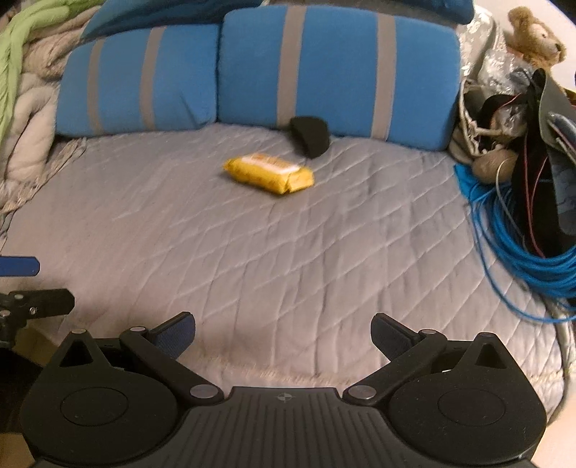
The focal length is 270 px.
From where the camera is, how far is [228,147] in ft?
1.862

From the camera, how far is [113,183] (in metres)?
0.488

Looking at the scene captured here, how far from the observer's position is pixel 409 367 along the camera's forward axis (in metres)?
0.065

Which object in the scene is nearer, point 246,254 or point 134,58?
point 246,254

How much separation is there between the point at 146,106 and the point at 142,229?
44.0 centimetres

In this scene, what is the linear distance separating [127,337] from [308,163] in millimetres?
495

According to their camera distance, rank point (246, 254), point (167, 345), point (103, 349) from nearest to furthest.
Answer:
point (103, 349) → point (167, 345) → point (246, 254)

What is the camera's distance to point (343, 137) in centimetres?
56.8

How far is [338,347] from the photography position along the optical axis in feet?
0.893

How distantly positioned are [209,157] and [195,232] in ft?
0.761

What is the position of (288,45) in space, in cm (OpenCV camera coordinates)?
(0.8, -46.1, 48.2)

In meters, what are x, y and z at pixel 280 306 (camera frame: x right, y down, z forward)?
(-0.006, 0.064, 0.304)

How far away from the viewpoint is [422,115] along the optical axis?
0.502m

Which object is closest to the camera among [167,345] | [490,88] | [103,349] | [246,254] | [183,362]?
[103,349]

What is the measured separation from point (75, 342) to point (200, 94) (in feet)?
2.255

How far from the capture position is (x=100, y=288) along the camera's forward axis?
316 millimetres

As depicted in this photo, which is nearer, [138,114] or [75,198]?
[75,198]

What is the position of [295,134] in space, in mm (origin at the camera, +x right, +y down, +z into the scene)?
(22, -258, 567)

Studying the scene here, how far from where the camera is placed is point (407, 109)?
0.504 m

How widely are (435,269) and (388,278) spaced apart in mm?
76

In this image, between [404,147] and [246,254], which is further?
[404,147]

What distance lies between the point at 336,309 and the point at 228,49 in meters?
0.629

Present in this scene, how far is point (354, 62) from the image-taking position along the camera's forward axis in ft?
1.551
